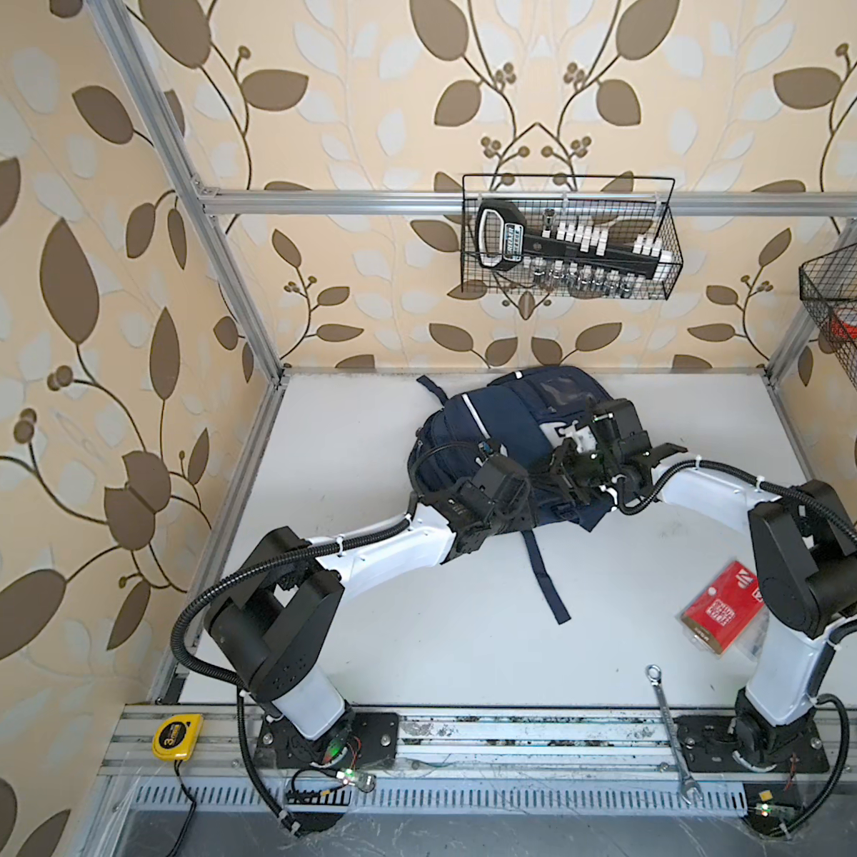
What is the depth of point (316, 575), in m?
0.482
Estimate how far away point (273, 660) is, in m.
0.443
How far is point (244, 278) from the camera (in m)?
1.090
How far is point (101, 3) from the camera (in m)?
0.719
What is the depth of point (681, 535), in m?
0.970
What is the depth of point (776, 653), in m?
0.584
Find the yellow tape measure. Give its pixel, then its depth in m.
(176, 739), 0.739 m
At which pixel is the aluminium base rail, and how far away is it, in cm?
(451, 762), 74.0 cm
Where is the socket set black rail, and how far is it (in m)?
(501, 241), 0.881 m
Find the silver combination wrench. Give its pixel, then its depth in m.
(690, 791), 0.710 m
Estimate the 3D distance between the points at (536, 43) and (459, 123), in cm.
16.1
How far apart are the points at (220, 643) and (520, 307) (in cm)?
86.0
